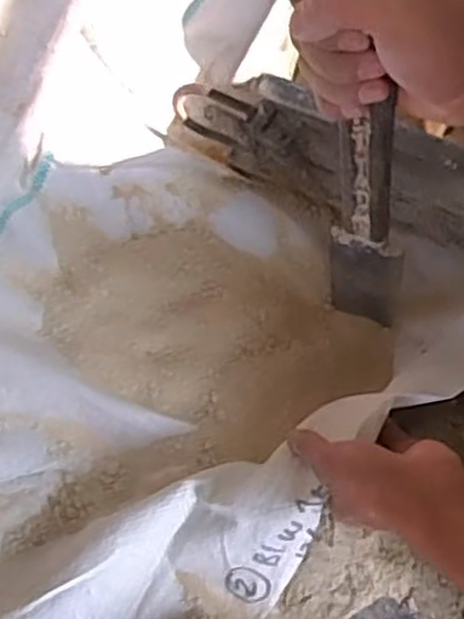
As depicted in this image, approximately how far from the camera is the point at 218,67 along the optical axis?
2.344 ft

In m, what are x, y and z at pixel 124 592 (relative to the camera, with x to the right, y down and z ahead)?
(-0.074, 0.197, 0.551)

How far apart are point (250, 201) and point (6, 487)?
296 millimetres

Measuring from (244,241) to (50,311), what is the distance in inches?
6.49

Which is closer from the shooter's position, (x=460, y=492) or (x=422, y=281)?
(x=460, y=492)

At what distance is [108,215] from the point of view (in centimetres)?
68.1

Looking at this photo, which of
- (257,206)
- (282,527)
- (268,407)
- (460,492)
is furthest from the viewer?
(257,206)

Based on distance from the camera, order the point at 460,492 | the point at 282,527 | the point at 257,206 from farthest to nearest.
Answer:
the point at 257,206, the point at 282,527, the point at 460,492

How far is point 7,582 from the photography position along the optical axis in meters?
0.57

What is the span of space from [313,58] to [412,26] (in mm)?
56

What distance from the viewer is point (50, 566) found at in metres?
0.55

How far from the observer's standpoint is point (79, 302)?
648mm

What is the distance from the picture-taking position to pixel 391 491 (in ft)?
1.43

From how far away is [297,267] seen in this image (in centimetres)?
64.4

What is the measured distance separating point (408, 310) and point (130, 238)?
235mm

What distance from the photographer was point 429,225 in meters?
0.62

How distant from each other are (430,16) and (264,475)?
0.31 meters

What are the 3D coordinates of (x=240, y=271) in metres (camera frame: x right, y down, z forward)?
(0.009, -0.029, 0.640)

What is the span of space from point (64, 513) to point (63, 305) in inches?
6.43

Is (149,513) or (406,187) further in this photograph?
(406,187)

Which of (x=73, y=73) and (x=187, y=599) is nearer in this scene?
(x=187, y=599)

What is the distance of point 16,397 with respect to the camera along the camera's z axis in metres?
0.62

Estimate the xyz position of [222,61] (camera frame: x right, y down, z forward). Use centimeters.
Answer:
(-0.6, -21.7, 71.5)
